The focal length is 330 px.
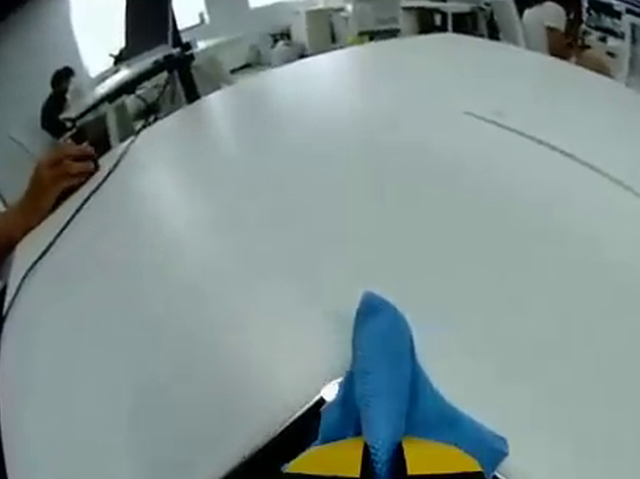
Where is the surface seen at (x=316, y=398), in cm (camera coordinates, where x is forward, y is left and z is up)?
(13.7, 0.3, -7.1)

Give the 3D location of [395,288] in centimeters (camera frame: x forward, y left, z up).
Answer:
(18.0, -4.2, -2.7)

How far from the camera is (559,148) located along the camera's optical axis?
0.892 ft

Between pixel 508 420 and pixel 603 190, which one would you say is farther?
pixel 603 190

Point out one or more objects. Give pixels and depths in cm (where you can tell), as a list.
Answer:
- monitor (150,0)
- blue cloth (393,385): 10.5 cm

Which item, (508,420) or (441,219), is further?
(441,219)

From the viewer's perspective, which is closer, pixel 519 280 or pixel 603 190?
pixel 519 280

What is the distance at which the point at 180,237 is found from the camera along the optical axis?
0.256m

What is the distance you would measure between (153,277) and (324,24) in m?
4.379

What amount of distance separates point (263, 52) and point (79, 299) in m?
5.080

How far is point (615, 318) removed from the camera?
0.132 meters

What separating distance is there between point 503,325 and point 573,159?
9.02 inches

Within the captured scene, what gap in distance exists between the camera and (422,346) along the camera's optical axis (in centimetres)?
15.1

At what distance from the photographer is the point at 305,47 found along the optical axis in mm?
3871

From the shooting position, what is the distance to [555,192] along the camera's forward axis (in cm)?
22.0

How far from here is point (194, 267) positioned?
22.6 cm

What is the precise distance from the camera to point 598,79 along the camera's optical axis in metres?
0.514

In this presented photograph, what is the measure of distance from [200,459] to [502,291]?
0.602 ft
